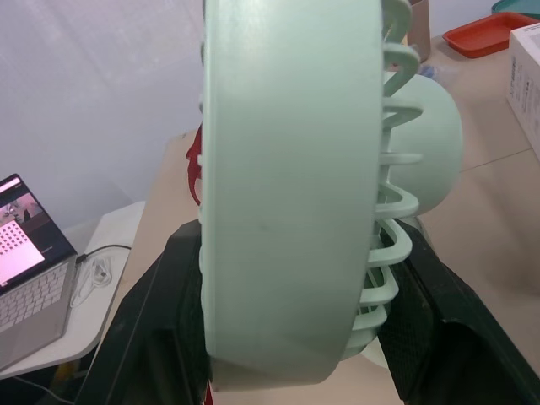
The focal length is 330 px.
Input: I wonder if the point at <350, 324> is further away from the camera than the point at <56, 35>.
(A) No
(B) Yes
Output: A
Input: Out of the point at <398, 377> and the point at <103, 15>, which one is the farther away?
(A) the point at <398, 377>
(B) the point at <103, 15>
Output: B
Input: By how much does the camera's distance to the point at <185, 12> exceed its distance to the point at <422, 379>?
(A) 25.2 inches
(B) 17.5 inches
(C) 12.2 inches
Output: A
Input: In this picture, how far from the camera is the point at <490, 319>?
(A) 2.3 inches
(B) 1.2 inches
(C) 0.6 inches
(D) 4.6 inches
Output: A
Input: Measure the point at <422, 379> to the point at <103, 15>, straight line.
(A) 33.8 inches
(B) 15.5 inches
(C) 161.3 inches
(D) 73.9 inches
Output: A
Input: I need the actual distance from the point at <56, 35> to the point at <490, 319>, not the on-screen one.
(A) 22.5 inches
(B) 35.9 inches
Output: B
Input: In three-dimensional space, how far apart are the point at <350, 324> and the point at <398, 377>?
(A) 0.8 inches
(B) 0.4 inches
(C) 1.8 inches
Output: A
